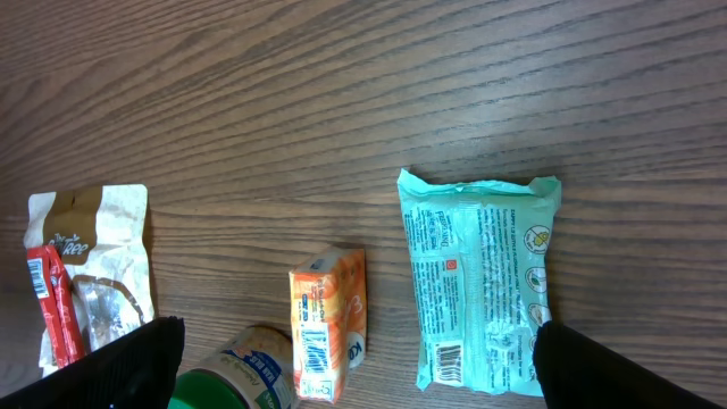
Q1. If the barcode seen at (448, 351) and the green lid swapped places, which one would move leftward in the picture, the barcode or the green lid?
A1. the barcode

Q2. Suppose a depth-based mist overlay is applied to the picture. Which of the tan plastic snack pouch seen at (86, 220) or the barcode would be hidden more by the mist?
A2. the tan plastic snack pouch

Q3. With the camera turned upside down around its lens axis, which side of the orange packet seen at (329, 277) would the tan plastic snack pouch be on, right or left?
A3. right

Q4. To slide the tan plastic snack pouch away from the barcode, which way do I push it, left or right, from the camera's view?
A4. left

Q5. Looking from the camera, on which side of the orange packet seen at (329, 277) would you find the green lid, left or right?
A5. left

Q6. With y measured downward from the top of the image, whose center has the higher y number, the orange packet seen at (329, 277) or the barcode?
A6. the barcode

